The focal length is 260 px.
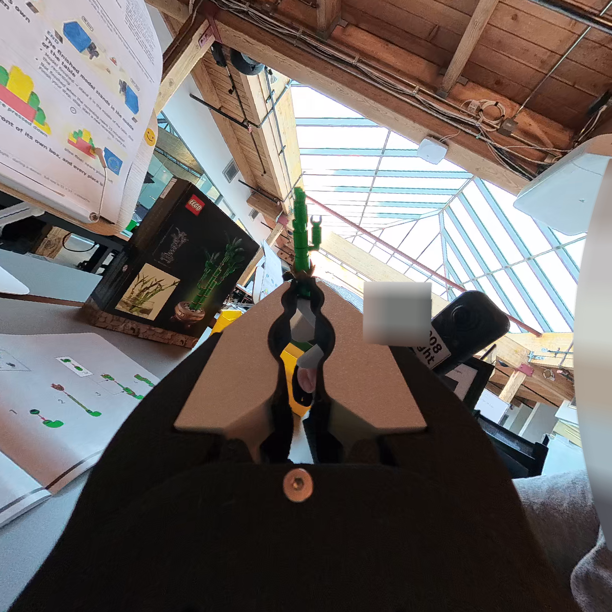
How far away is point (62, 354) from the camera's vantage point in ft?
0.936

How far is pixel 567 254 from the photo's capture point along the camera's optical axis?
14.583 feet

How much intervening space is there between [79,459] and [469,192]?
20.200ft

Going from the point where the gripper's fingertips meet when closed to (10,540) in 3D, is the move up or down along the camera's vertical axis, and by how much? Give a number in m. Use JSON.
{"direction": "down", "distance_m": 0.136}

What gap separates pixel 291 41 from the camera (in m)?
2.448

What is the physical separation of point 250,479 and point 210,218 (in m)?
0.461

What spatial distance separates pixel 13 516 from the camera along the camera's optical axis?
5.49 inches

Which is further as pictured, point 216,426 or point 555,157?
point 555,157

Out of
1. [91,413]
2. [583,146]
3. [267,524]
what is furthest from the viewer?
[583,146]

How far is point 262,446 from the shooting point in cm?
23.0

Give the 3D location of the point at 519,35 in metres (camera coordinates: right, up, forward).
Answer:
(1.553, 1.963, 1.866)

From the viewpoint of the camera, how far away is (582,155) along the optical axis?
1516 millimetres

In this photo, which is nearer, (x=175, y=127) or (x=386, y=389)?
(x=386, y=389)

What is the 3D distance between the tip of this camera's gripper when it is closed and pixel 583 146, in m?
2.405

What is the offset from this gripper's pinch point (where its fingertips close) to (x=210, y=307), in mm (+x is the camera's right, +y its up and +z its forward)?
(-196, -18, 375)

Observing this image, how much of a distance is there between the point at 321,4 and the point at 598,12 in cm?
191.6

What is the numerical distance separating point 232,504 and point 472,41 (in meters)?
2.874

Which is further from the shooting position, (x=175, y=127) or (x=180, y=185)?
(x=175, y=127)

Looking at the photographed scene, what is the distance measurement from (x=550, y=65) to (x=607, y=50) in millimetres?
295

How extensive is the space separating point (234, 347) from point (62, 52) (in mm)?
434

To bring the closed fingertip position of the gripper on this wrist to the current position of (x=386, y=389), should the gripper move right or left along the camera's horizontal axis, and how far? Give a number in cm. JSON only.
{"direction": "right", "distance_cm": 2.4}

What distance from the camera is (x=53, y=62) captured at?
0.281 m

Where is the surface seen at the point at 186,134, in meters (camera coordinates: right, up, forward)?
(-2.146, 3.078, 4.604)

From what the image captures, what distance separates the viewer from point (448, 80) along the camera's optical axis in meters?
2.116

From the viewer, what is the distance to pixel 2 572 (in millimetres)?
122

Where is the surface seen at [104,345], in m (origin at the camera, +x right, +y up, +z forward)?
(-0.277, -0.054, 0.352)

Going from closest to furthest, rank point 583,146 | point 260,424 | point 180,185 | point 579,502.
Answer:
point 260,424 → point 579,502 → point 180,185 → point 583,146
